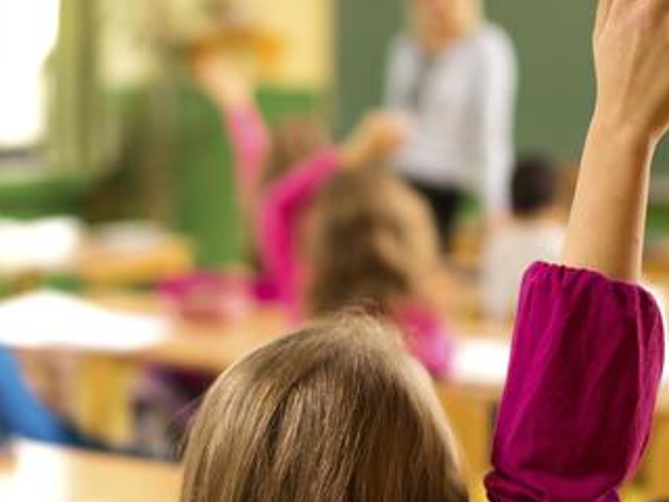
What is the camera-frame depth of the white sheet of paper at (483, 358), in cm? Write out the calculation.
Edge pixels: (451, 361), (508, 361)
True size across the line of sight ≈ 11.2 cm
Apparent size = 508 - 451 = 57 px
Focal length ≈ 1540 px
Depth = focal length × true size / apparent size = 1540 × 11.2 / 57 = 302.6 cm
